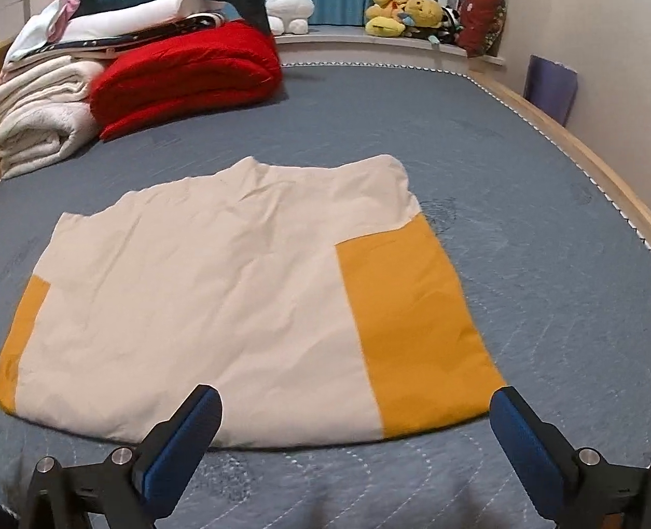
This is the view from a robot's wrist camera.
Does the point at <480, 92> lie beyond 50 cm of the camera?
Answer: Yes
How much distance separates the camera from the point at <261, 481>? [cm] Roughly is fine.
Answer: 22 cm
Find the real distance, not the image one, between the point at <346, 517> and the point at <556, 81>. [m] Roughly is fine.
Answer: 1.49 m
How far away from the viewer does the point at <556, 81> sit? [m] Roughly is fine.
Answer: 0.89 m
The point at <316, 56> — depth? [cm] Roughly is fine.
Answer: 117 cm
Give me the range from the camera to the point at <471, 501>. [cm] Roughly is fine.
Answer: 20 cm
